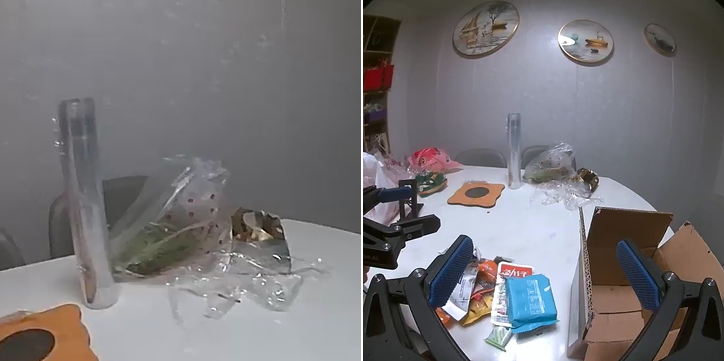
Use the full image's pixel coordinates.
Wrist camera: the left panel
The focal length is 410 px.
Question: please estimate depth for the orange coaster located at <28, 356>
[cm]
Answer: 44.0 centimetres

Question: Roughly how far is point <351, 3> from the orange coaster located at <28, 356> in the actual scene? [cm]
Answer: 143.1 centimetres

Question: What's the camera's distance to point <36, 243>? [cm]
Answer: 113.4 centimetres

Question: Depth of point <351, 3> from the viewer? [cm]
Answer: 128.4 centimetres

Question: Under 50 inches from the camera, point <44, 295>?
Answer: yes

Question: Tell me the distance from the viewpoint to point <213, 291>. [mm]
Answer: 569 millimetres

